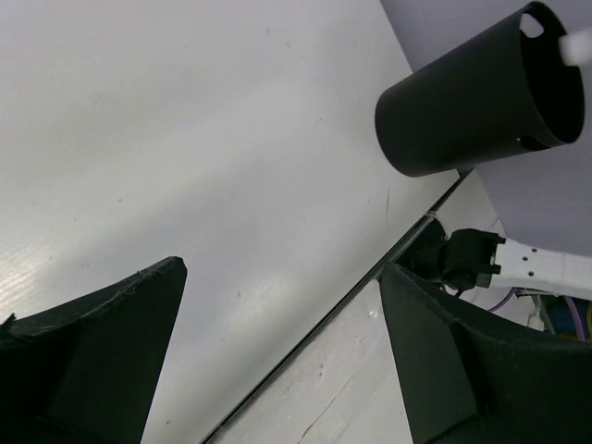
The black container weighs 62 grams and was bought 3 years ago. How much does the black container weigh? 62 grams
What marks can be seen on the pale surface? Small specks and thin scratches
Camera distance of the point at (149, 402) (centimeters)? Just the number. 12.0
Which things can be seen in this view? White surface, black cylindrical container, gripper fingers, cables, part of a robot arm
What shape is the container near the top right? It is a hollow cylinder with an open end.
